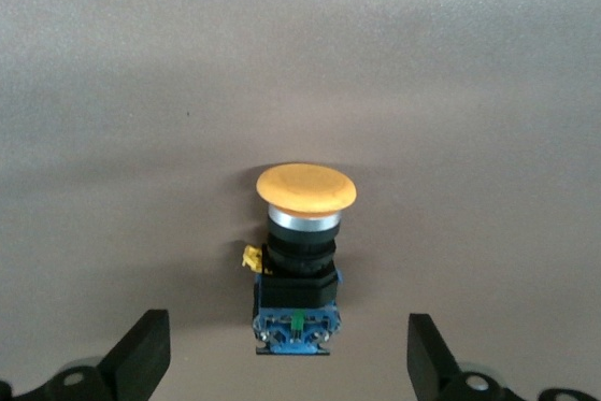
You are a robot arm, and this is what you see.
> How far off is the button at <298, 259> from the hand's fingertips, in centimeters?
I'd put it at 3.1 cm.
